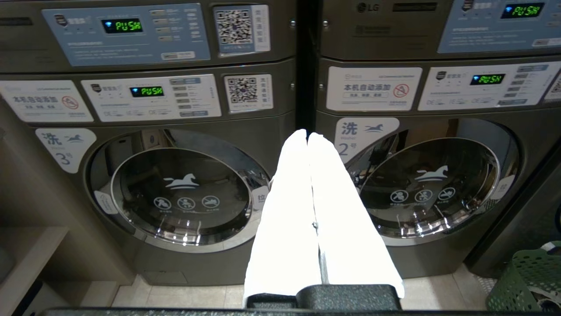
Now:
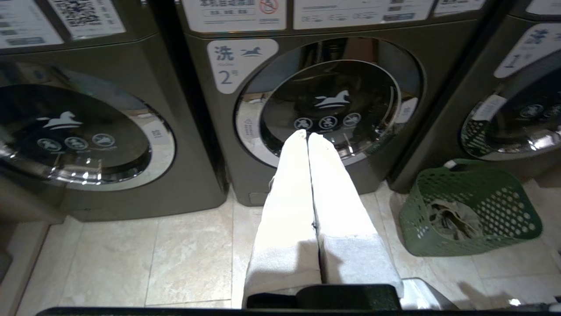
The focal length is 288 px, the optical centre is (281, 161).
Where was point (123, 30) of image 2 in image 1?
[272, 106]
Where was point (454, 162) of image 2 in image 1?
[553, 244]
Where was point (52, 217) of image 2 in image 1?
[124, 277]
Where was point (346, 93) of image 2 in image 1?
[446, 168]
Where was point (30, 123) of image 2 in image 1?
[156, 182]
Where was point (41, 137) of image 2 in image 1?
[159, 196]
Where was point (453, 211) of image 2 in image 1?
[557, 302]
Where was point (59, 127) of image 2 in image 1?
[178, 188]
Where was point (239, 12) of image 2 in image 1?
[374, 96]
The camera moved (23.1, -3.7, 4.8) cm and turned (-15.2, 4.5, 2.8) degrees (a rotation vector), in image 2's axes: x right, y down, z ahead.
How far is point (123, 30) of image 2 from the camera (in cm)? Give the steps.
Same point in image 1: (272, 106)
Lens distortion: small
Corrected for the turn = (272, 106) rotated by (15.2, -4.5, -2.8) degrees = (242, 21)
Disparity in x = 242 - 123 = 119 px
Pixels from centre = 242 - 281 = -39 px
Depth = (focal length * move right - pixels from centre * move ahead) / disparity = (288 * 23.1 - (-39) * 4.8) / 119 = (6652.8 - (-187.2)) / 119 = 6840 / 119 = 57.5 cm
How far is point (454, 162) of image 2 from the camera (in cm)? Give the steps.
Same point in image 1: (553, 244)
Lens distortion: small
Corrected for the turn = (553, 244) rotated by (15.2, -4.5, -2.8) degrees = (507, 151)
Disparity in x = 507 - 454 = 53 px
Pixels from centre = 507 - 281 = 226 px
Depth = (focal length * move right - pixels from centre * move ahead) / disparity = (288 * 23.1 - 226 * 4.8) / 53 = (6652.8 - 1084.8) / 53 = 5568 / 53 = 105.1 cm
